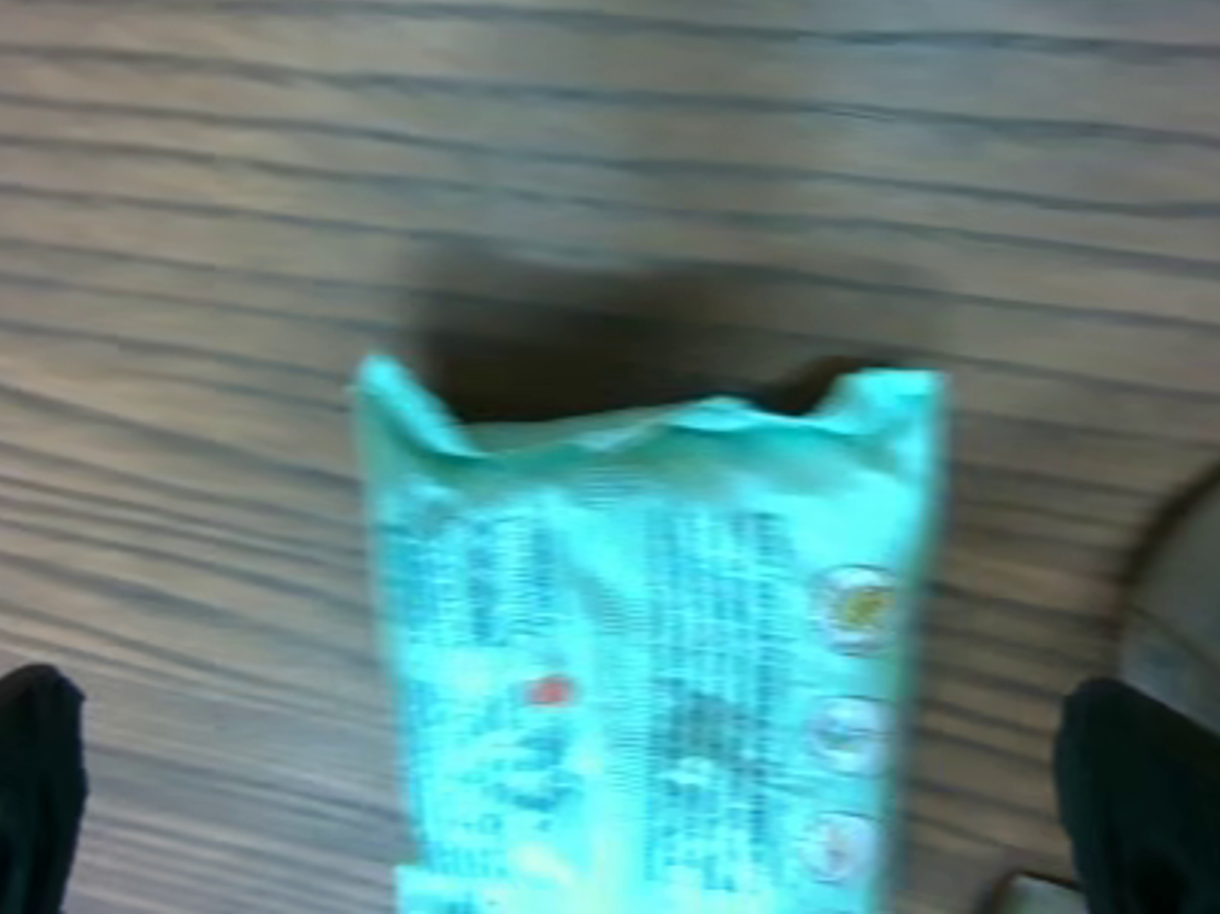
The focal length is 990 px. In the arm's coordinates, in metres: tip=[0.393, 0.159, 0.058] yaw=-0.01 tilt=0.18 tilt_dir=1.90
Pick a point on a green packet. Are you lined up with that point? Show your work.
Green packet: at (654, 563)
Where the gripper would land: (613, 546)
Offset right in the picture ~ 0.006 m
Offset up in the picture ~ -0.002 m
Picture right, in the arm's axes = (cos(yaw), sin(yaw)) = (cos(-0.01), sin(-0.01)) = (1.000, -0.010)
Picture up, in the arm's axes = (-sin(yaw), cos(yaw)) = (0.010, 1.000)
Move = offset right * picture right + offset up * picture up = 0.006 * (1.000, -0.010) + (-0.002) * (0.010, 1.000) = (0.006, -0.002) m
Goal = tip + move = (0.393, 0.159) + (0.006, -0.002) = (0.399, 0.157) m
Distance to move = sqrt(0.006**2 + (-0.002)**2) = 0.006 m
Lined up (within 0.02 m)? 0.006 < 0.02, so yes
